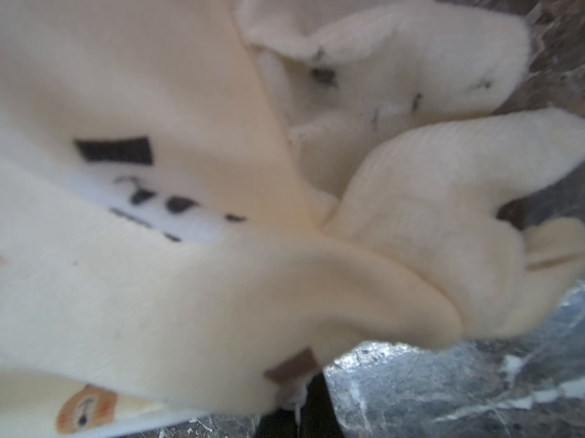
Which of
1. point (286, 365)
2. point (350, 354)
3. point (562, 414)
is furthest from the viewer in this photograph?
point (350, 354)

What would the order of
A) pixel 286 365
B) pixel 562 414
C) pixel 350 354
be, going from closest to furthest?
1. pixel 286 365
2. pixel 562 414
3. pixel 350 354

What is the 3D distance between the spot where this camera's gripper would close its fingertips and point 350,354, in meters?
0.056

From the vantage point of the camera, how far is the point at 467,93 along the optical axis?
0.082 metres

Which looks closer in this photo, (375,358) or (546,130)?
(546,130)

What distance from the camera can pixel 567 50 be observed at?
0.263 feet

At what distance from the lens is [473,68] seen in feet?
0.259

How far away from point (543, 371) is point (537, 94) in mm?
99

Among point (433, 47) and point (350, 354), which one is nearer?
point (433, 47)

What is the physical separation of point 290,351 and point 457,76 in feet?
0.321

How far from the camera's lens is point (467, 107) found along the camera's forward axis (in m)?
0.084

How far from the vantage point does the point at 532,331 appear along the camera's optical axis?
0.314 ft

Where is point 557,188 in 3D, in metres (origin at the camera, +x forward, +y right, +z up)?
(0.086, 0.096, 0.010)

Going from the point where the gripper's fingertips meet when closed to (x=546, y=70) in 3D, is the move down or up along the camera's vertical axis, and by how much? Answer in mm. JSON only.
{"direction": "up", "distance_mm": 98}

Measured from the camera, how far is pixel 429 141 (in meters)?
0.079

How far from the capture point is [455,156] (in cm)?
7.8

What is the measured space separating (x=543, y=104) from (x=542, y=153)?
0.075 ft

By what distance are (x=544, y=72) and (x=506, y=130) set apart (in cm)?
3.0

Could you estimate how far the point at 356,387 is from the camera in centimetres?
13.8

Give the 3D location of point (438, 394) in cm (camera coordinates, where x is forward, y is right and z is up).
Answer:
(11.6, 7.0, -7.8)

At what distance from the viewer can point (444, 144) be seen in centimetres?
7.8

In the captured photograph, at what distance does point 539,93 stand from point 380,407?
0.150 meters

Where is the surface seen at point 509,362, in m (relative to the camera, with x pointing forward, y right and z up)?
(0.101, 0.091, -0.056)

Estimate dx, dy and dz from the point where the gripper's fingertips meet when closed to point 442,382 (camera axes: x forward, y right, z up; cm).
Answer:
(1.9, 6.8, -2.2)

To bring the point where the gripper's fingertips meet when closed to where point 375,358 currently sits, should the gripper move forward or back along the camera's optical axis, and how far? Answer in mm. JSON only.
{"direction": "forward", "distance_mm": 35}

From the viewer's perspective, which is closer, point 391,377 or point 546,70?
point 546,70

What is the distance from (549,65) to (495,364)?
11.0cm
